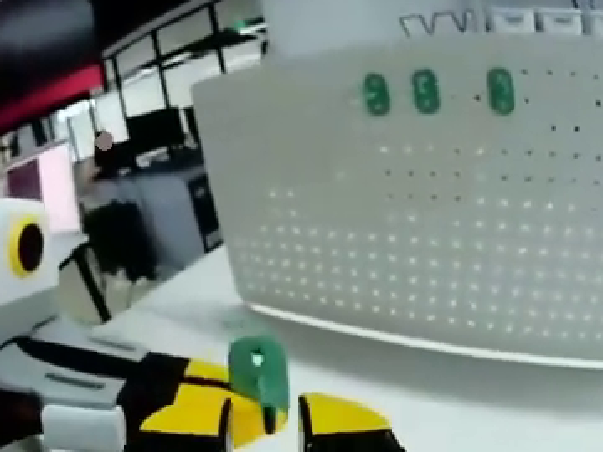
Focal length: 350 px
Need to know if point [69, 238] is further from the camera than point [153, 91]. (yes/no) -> No
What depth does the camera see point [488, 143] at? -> That's 30.9 cm.
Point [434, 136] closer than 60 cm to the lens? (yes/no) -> Yes
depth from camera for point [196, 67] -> I'd say 394.8 cm.
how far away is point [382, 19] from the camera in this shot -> Somewhere near 240.1 cm.
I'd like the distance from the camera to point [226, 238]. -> Roughly 54.7 cm.
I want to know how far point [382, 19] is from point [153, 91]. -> I'd say 335.5 cm.
